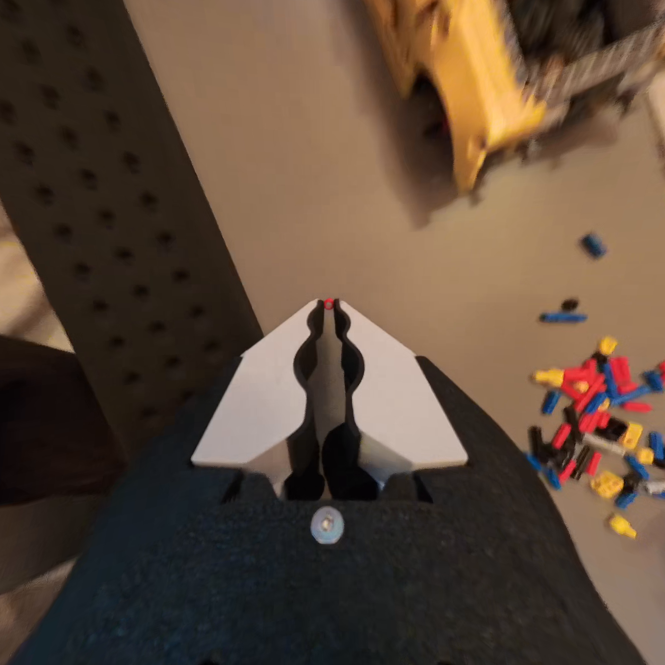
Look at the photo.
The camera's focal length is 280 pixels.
Guess how far the dark perforated board located at (x=90, y=180) is from the lens.
(1) 14.9 cm (2) 9.2 cm
1

Give the depth of pixel (x=14, y=244) relative to the camera.
(1) 16.9 cm (2) 7.9 cm (3) 36.0 cm
1

From where this photo was taken, how far away is pixel (x=388, y=339)?
(1) 10.4 cm (2) 6.3 cm
1

I need to know if pixel (x=399, y=281) is closer than 9 cm to the camera.
(1) No (2) Yes
1

Between pixel (x=95, y=76) and pixel (x=45, y=490), which is at greater depth?
(1) pixel (x=45, y=490) (2) pixel (x=95, y=76)
1

Work out how far pixel (x=14, y=244) is from the dark perforated board located at (x=90, y=180).
(1) 7.1 cm (2) 4.0 cm
1

